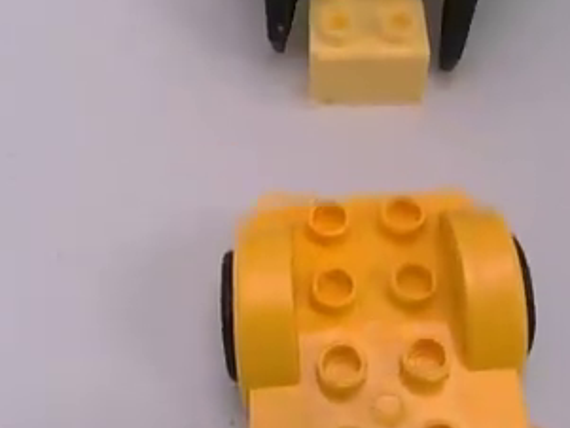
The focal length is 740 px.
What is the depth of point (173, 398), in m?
0.157
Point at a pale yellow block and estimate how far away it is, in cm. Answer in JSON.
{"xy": [370, 53], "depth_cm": 19.8}
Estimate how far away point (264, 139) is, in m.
0.202
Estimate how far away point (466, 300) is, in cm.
14.0
